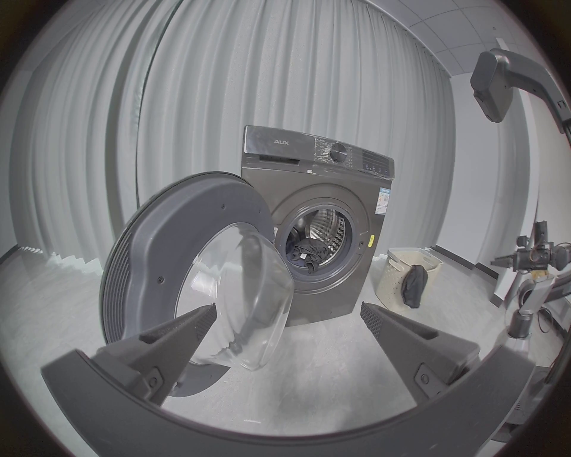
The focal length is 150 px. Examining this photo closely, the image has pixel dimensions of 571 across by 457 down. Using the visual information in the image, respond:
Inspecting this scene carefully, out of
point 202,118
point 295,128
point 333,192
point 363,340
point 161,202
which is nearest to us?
point 161,202

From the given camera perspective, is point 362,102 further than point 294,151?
Yes

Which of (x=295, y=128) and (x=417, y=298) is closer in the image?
(x=417, y=298)

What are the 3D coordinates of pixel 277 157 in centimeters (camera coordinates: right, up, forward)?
(-2.3, 20.5, 42.4)

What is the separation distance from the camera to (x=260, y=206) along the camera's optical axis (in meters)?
0.336

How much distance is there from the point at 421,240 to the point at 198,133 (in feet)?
8.804

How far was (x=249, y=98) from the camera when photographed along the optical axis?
762 millimetres

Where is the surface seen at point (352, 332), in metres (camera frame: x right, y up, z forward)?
(0.357, -0.555, 0.679)

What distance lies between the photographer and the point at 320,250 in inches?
28.81

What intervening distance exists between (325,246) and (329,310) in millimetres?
336

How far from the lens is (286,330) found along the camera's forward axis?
0.683m

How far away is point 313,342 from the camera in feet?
2.062

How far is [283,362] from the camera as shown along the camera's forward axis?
1.706 feet

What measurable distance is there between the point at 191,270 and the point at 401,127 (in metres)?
1.772

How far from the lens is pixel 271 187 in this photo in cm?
45.6

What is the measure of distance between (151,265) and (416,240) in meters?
2.434

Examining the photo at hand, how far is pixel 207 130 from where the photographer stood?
771mm

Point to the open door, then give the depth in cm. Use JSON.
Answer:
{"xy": [196, 267], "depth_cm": 17.7}
